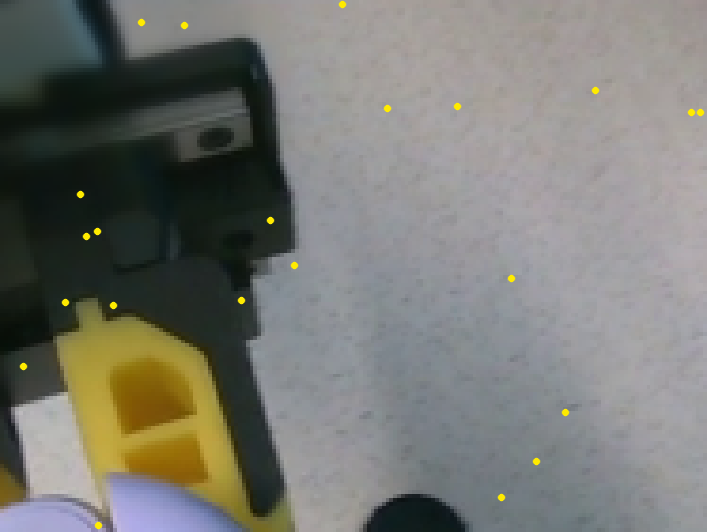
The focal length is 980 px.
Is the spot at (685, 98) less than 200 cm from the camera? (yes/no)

yes

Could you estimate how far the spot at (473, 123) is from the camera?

The camera sees the spot at (473, 123) at a depth of 64.6 cm.

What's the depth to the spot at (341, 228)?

From the look of it, the spot at (341, 228) is 56.9 cm from the camera.

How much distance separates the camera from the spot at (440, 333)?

The spot at (440, 333) sits 51.8 cm from the camera.

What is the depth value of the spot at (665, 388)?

Seen from the camera, the spot at (665, 388) lies at a depth of 49.9 cm.

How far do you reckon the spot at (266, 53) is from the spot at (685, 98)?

Between the spot at (266, 53) and the spot at (685, 98), the distance is 29.5 cm.

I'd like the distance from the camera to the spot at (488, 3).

Looking through the camera, the spot at (488, 3) is about 75.2 cm away.

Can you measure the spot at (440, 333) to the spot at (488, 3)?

The spot at (440, 333) and the spot at (488, 3) sit about 33.7 cm from each other.

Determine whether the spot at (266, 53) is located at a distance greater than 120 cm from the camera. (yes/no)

no

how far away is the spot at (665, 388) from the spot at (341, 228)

The vector from the spot at (341, 228) to the spot at (665, 388) has a length of 20.3 cm.

